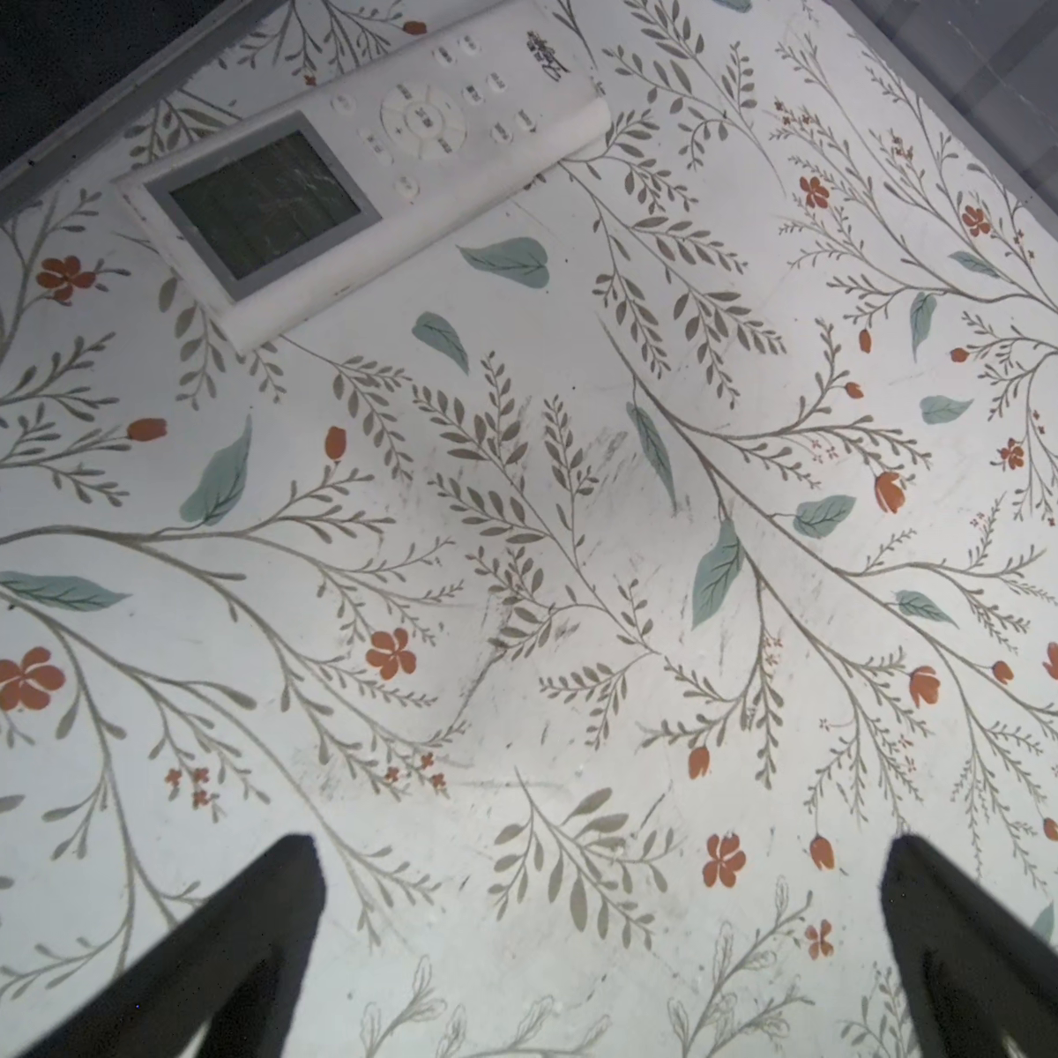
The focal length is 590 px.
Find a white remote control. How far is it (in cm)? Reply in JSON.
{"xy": [309, 196], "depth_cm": 18.0}
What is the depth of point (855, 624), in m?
0.232
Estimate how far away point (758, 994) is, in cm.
19.7
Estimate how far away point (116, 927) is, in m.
0.151
